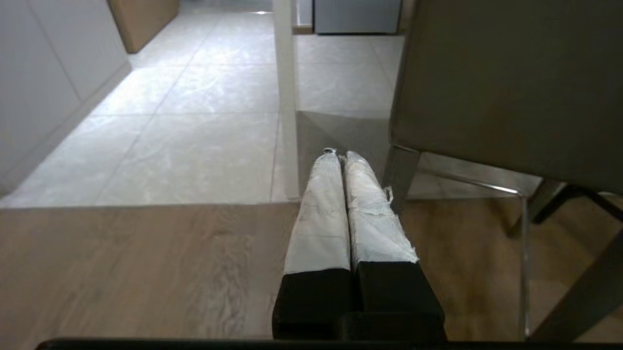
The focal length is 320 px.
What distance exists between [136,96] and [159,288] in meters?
1.161

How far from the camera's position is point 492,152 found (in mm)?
385

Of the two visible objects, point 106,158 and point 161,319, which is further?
point 106,158

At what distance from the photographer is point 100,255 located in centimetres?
91.1

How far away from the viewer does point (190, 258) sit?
0.906 m

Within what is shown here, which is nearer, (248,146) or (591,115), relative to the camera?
(591,115)

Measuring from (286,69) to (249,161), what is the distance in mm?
535

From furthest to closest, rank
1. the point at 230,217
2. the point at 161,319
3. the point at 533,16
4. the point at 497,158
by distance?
the point at 230,217 > the point at 161,319 > the point at 497,158 > the point at 533,16

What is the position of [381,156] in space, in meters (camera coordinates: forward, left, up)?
(1.244, -0.271, 0.093)

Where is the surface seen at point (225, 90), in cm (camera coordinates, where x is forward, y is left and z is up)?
(165.0, 45.0, 46.8)

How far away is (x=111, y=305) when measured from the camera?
80.5 cm

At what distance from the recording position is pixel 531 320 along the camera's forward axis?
780mm

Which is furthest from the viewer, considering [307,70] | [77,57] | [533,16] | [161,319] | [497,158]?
[307,70]

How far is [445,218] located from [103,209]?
1.115 m

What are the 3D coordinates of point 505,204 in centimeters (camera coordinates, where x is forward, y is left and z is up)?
(105.6, -64.9, -8.0)

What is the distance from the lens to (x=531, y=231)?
0.980 meters

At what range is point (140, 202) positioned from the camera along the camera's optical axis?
3.490 ft

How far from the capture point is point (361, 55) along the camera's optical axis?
2.010m

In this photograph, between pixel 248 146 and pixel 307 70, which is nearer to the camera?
pixel 248 146

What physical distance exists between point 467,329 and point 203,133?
3.871 feet

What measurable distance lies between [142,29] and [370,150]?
1.859 meters

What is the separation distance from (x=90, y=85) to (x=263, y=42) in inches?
43.67

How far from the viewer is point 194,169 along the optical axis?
1.193 metres
